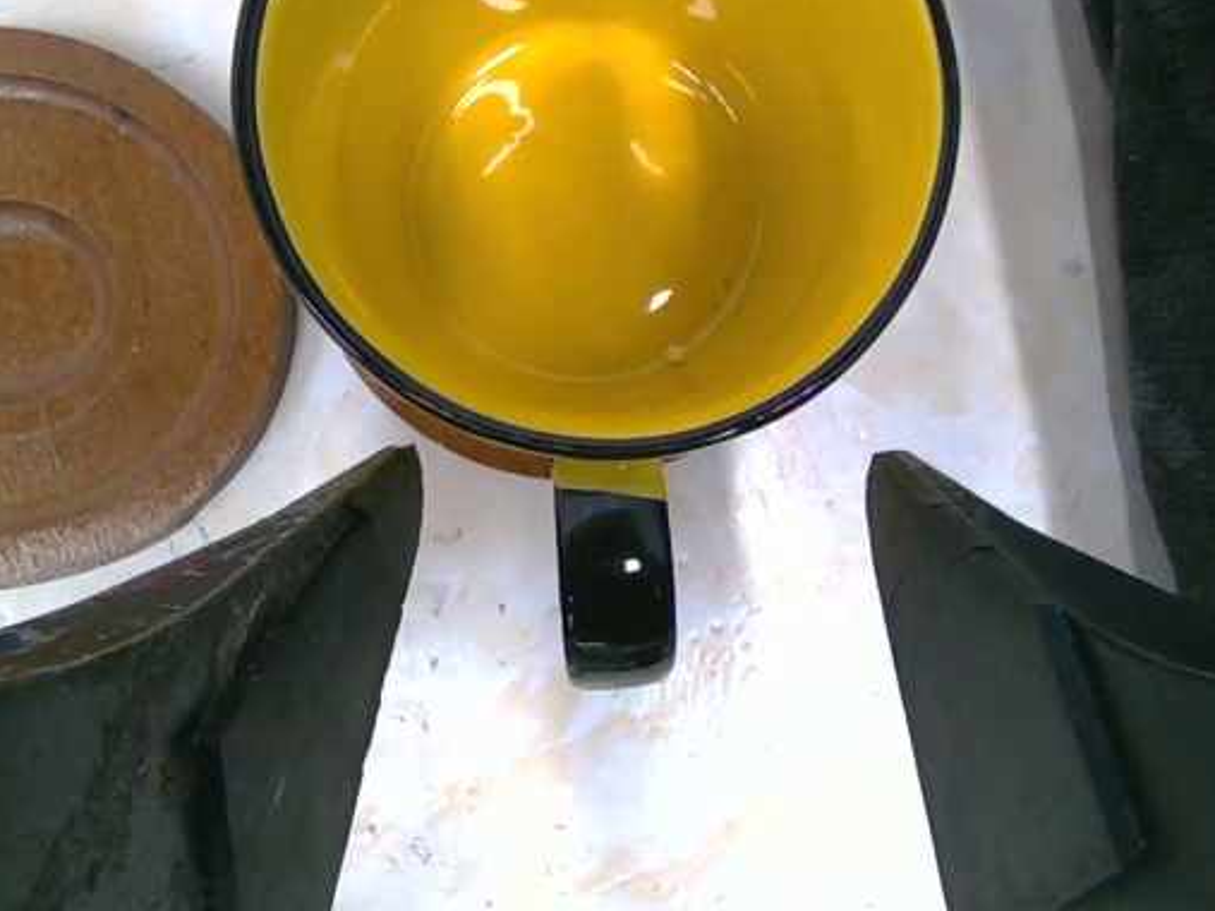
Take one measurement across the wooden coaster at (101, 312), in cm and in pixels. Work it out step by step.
Real size ≈ 10.1 cm
Opposite edges: (98, 49), (98, 562)
Size in pixels = 562 - 49 = 513 px
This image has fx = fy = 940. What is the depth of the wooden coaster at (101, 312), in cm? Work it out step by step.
Distance from the camera = focal length · real size / size in pixels = 940 · 10.1 / 513 = 18.5 cm
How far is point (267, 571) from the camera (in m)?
0.09
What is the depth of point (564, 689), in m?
0.20
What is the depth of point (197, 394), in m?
0.19
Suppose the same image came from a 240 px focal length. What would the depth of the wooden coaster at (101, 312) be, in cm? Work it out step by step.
Distance from the camera = focal length · real size / size in pixels = 240 · 10.1 / 513 = 4.7 cm
